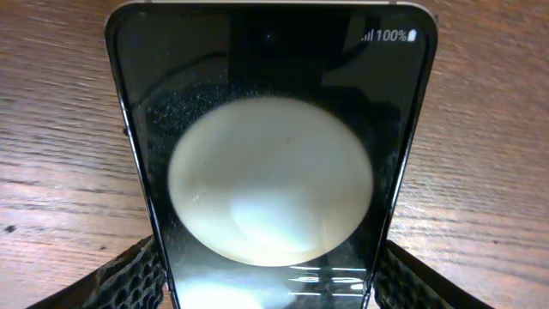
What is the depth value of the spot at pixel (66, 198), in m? Close to 0.105m.
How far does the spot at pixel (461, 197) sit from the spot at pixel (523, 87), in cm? It's about 4.6cm.
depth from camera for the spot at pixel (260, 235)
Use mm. That's 82mm.
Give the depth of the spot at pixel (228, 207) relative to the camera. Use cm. I'd say 7.8cm.
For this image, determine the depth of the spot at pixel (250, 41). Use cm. Roughly 6.1cm.
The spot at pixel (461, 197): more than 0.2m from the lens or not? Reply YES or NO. NO
